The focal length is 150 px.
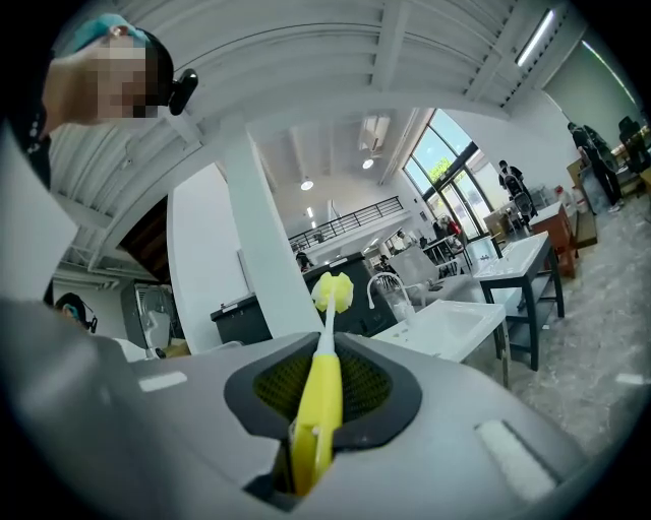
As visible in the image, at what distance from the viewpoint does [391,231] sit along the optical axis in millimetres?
6621

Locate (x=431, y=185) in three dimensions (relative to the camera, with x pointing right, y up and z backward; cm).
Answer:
(390.2, 273.9, -480.2)

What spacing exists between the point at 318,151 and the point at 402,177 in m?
3.650

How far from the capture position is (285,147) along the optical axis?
4.411 m

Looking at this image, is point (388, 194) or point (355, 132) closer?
point (355, 132)

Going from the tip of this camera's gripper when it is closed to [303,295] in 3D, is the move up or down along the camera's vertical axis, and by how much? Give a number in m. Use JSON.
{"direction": "down", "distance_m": 0.119}

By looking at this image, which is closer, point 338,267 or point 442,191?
point 338,267

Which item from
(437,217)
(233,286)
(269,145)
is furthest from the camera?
(437,217)

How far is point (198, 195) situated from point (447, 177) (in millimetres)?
6505

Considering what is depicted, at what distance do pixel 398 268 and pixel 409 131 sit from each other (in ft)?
18.579

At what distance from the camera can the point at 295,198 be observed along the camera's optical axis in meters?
6.283

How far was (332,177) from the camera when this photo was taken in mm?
6328

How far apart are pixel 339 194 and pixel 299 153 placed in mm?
2392

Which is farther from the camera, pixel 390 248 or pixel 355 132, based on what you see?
pixel 390 248

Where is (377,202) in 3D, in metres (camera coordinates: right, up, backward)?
(2.239, 2.493, -6.484)

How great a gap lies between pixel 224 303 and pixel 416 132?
6.846 m

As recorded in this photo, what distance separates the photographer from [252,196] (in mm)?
774

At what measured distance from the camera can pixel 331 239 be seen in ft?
21.208

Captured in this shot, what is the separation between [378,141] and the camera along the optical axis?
4.955 metres

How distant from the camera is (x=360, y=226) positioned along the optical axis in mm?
6376

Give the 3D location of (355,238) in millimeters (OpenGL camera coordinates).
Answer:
(1155, 834, -6347)

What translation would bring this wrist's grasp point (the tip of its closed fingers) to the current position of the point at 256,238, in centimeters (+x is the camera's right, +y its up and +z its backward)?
(-35.3, 15.3, -62.2)

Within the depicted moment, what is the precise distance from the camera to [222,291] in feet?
4.644

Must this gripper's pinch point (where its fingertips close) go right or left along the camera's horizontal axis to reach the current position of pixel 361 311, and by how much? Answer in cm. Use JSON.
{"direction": "right", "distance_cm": 23.1}

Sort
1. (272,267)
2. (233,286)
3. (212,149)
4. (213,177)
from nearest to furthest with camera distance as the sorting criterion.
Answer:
(272,267) < (212,149) < (233,286) < (213,177)

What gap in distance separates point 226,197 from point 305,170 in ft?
13.853

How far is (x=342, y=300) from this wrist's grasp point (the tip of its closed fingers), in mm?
88
